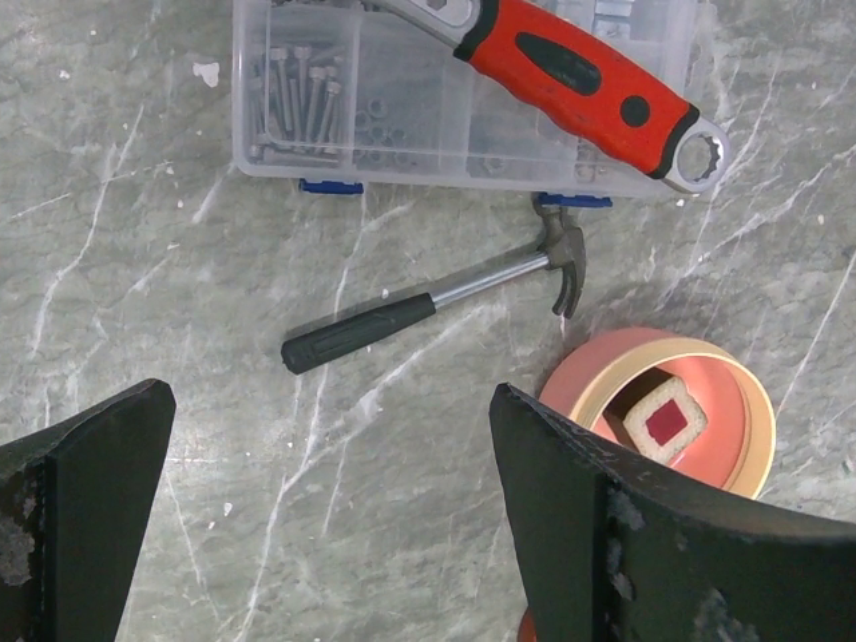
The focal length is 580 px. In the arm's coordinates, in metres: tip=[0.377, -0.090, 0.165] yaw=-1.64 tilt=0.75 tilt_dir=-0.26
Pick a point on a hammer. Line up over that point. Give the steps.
Hammer: pixel (309, 351)
Spot straight below the gripper: (288, 313)
Error right in the image ≈ 0.010 m
Error up in the image ≈ -0.017 m
Image right, in the arm's axes = (cos(yaw), sin(yaw)) = (cos(-1.64), sin(-1.64)) = (-0.069, -0.998)
Image up, in the arm's axes = (-sin(yaw), cos(yaw)) = (0.998, -0.069)
Move = error right × image right + error up × image up = 0.010 × (-0.069, -0.998) + (-0.017) × (0.998, -0.069) = (-0.018, -0.009) m
New position = tip + move = (0.377, -0.090) + (-0.018, -0.009) = (0.359, -0.099) m
Length of the move = √((-0.018)² + (-0.009)²) = 0.02012 m
Lined up before the move (within 0.02 m)? 0.02012 ≥ 0.02, so no
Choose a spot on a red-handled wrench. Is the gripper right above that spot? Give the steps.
Red-handled wrench: pixel (561, 70)
Spot straight below the gripper: (288, 313)
Error right in the image ≈ 0.106 m
Error up in the image ≈ 0.108 m
Image right, in the arm's axes = (cos(yaw), sin(yaw)) = (cos(-1.64), sin(-1.64)) = (-0.069, -0.998)
Image up, in the arm's axes = (-sin(yaw), cos(yaw)) = (0.998, -0.069)
Move = error right × image right + error up × image up = 0.106 × (-0.069, -0.998) + 0.108 × (0.998, -0.069) = (0.100, -0.113) m
New position = tip + move = (0.377, -0.090) + (0.100, -0.113) = (0.477, -0.203) m
Length of the move = √(0.100² + (-0.113)²) = 0.151 m
Lined up (within 0.02 m)? 0.151 ≥ 0.02, so no
